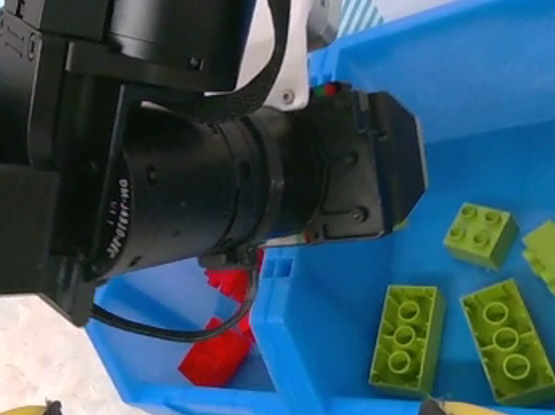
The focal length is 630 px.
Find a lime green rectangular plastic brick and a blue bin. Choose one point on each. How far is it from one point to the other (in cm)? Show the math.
Lime green rectangular plastic brick: at (517, 365), depth ≈ 33.5 cm
Blue bin: at (496, 71), depth ≈ 39.3 cm
Offset across the image ≈ 16.9 cm
Depth offset = 39.3 - 33.5 = 5.8 cm
Straight-line distance = √(offset across the image² + depth offset²) = √(16.9² + 5.8²) = 17.9 cm
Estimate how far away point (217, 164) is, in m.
0.207
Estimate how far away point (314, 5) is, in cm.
26.4
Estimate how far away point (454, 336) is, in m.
0.380
